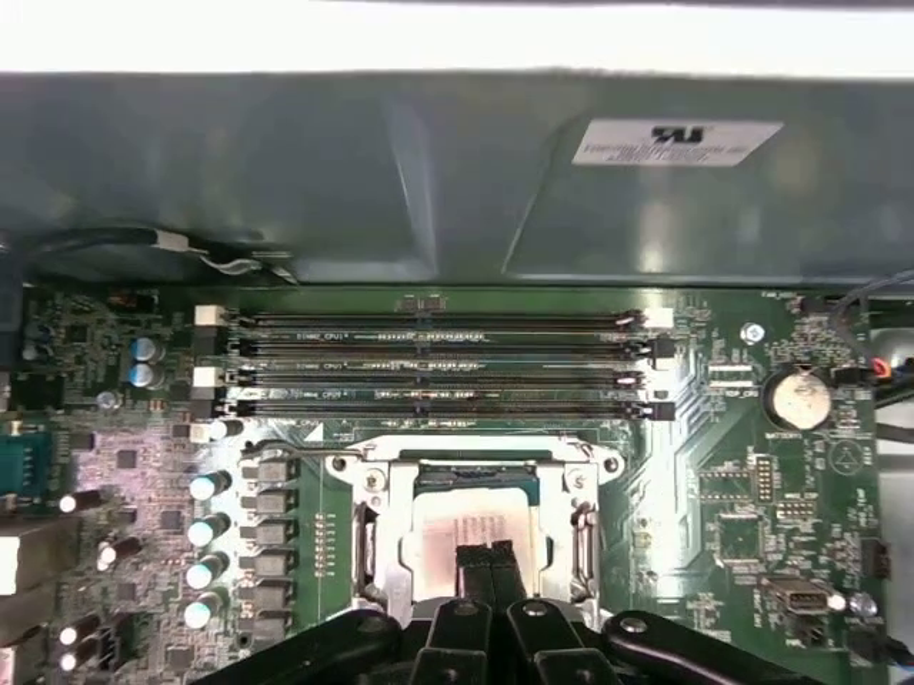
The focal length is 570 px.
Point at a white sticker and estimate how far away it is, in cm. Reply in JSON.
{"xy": [614, 141], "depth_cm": 9.4}
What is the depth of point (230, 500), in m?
0.196
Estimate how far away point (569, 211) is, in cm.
13.0
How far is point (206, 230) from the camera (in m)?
0.155
